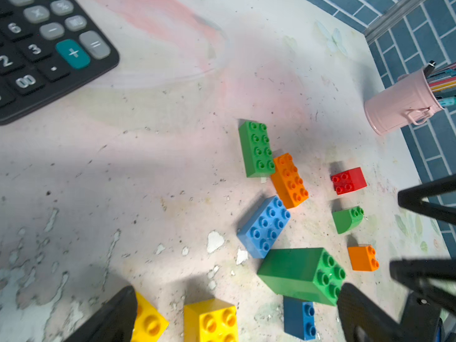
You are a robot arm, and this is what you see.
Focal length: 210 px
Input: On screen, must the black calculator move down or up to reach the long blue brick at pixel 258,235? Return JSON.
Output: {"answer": "down"}
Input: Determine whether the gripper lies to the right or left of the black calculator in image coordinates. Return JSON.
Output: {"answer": "right"}
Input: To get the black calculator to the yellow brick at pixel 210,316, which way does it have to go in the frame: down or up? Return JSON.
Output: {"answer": "down"}
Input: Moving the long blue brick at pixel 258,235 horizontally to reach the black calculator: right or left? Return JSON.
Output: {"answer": "left"}
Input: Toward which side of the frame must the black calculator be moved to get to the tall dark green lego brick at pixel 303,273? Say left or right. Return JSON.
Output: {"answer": "right"}
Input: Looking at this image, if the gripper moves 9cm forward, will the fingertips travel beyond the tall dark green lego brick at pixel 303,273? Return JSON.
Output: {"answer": true}
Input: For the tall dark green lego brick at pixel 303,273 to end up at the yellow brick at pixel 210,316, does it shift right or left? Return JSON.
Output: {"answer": "left"}
